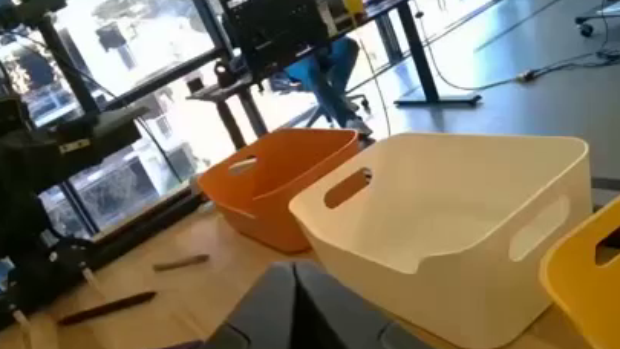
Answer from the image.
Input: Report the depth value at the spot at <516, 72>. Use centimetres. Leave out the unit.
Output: 332.0
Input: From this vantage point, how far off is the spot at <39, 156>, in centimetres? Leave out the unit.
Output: 54.0
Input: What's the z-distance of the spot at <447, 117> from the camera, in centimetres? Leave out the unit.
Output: 314.9
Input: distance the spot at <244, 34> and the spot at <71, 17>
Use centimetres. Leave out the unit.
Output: 173.0
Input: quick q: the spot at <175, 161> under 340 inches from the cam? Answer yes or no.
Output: Yes.
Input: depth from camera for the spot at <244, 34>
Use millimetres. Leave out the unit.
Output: 2374
